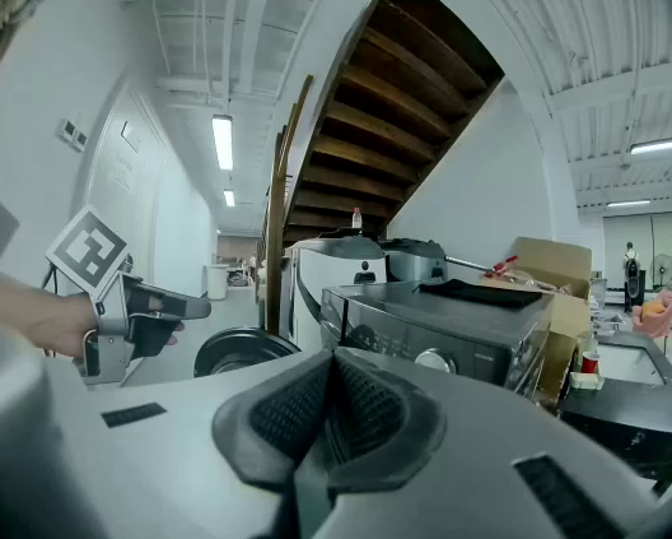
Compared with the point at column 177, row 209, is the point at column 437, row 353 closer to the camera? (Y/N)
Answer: Y.
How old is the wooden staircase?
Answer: I can't tell the staircase's age from the photo.
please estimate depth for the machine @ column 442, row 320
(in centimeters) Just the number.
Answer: 32
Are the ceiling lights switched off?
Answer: No, they're on.
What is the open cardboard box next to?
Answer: The open cardboard box is next to the dark grey machine with a round knob.
